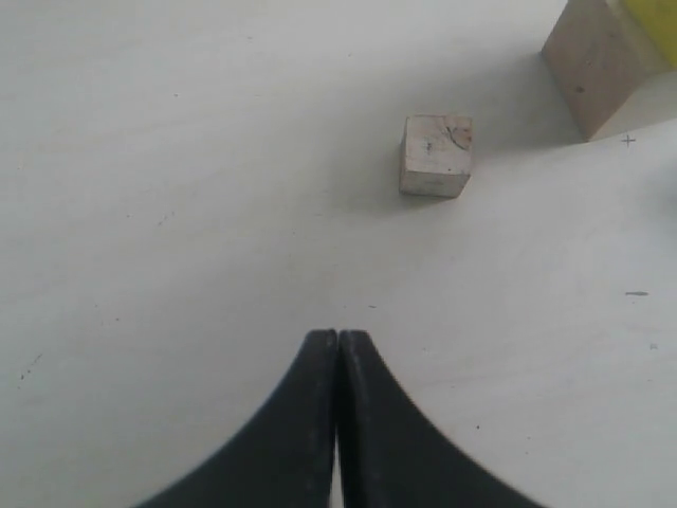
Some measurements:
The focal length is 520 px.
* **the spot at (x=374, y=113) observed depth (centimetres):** 37.1
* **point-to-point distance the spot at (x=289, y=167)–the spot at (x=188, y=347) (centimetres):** 13.5
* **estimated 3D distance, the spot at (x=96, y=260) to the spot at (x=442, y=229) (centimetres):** 22.8
